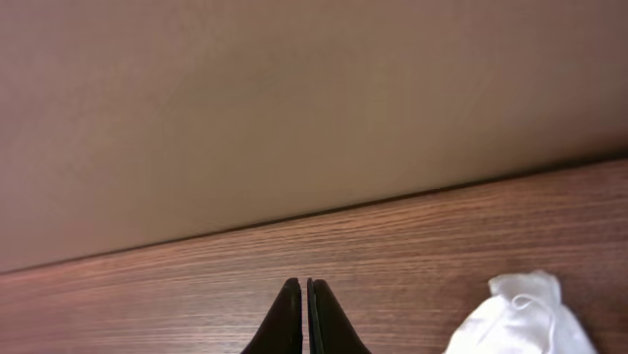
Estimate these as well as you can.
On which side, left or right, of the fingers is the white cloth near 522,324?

right

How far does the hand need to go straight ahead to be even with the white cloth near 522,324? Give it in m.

0.035

